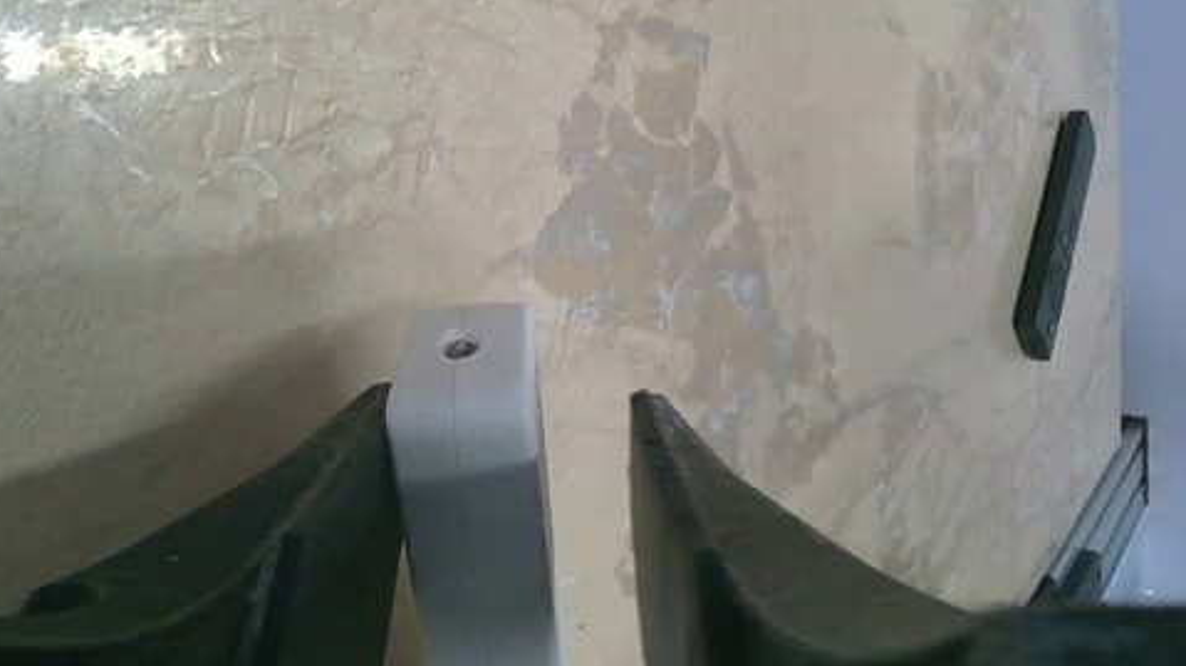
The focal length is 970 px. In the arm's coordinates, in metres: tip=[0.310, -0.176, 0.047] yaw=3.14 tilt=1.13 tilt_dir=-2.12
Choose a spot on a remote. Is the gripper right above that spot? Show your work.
Remote: at (484, 597)
Spot straight below the gripper: (364, 399)
Gap right in the picture ≈ -0.009 m (measured in the arm's xy plane; from this camera angle, the point appears right of the landing spot)
Gap up in the picture ≈ -0.025 m
Picture right, in the arm's axes = (cos(yaw), sin(yaw)) = (cos(3.14), sin(3.14)) = (-1.000, 0.002)
Picture up, in the arm's axes = (-sin(yaw), cos(yaw)) = (-0.002, -1.000)
Move = gap right * picture right + gap up * picture up = -0.009 * (-1.000, 0.002) + (-0.025) * (-0.002, -1.000) = (0.009, 0.025) m
Goal = tip + move = (0.310, -0.176) + (0.009, 0.025) = (0.319, -0.151) m
Distance to move = sqrt(0.009^2 + 0.025^2) = 0.027 m
Lined up (within 0.02 m)? 0.027 >= 0.02, so no
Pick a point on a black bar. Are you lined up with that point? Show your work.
Black bar: at (1051, 233)
Spot straight below the gripper: (364, 399)
Gap right in the picture ≈ 0.439 m
Gap up in the picture ≈ 0.053 m
Picture right, in the arm's axes = (cos(yaw), sin(yaw)) = (cos(3.14), sin(3.14)) = (-1.000, 0.002)
Picture up, in the arm's axes = (-sin(yaw), cos(yaw)) = (-0.002, -1.000)
Move = gap right * picture right + gap up * picture up = 0.439 * (-1.000, 0.002) + 0.053 * (-0.002, -1.000) = (-0.439, -0.052) m
Goal = tip + move = (0.310, -0.176) + (-0.439, -0.052) = (-0.129, -0.228) m
Distance to move = sqrt((-0.439)^2 + (-0.052)^2) = 0.442 m
Lined up (within 0.02 m)? 0.442 >= 0.02, so no
